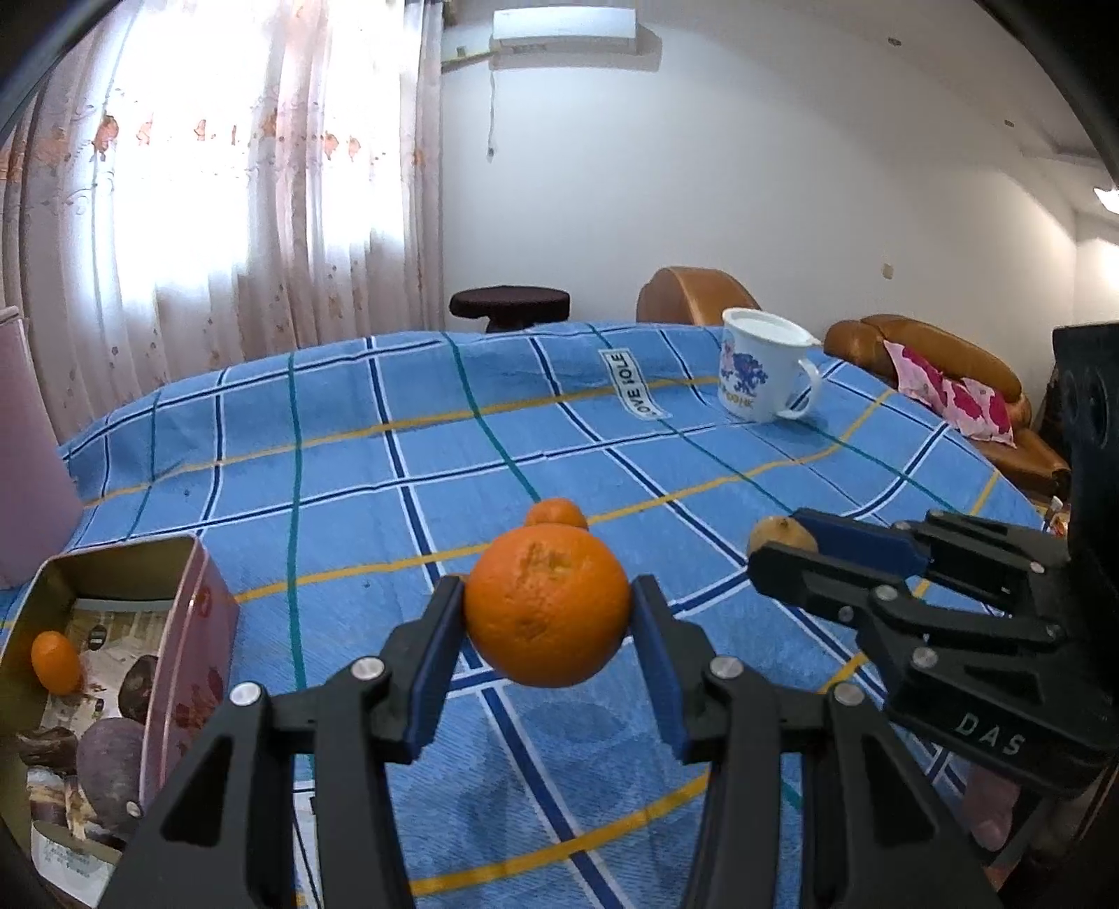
* **the large orange seen at (545, 607) vs the small brown fruit seen at (775, 528) farther:** small brown fruit
* **the large orange seen at (545, 607) width (centimetres):** 4.3
